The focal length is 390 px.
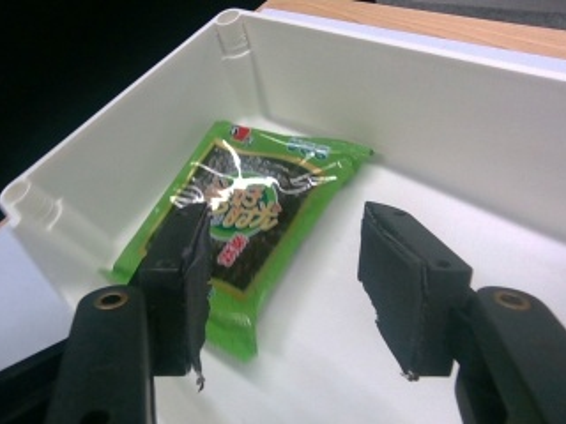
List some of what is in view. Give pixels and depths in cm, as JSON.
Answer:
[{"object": "packet", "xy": [255, 189], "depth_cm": 23.6}, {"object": "tray wall", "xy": [455, 115], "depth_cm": 19.5}]

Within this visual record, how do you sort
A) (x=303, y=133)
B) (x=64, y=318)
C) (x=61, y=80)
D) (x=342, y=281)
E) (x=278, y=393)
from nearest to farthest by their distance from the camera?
(x=278, y=393) → (x=342, y=281) → (x=64, y=318) → (x=303, y=133) → (x=61, y=80)

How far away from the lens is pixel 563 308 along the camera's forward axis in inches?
7.27

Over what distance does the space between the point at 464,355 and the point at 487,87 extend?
144 millimetres

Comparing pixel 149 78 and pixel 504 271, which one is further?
pixel 149 78

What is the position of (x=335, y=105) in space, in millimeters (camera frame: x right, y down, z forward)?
(32, -68, 247)

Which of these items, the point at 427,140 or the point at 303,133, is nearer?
the point at 427,140

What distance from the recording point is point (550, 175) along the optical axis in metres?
0.18

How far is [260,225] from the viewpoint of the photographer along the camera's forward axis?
0.22 metres

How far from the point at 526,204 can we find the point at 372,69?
10.4 cm

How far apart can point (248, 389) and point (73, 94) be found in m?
0.90

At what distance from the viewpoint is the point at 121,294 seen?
0.07 m

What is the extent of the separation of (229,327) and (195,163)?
120mm

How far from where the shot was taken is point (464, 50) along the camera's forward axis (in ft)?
0.99

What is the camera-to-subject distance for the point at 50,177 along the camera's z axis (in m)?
0.21

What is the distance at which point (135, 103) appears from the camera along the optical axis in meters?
0.23

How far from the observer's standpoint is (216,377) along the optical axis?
19.7 centimetres

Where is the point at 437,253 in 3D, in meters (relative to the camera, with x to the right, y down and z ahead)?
(0.030, 0.008, 0.078)
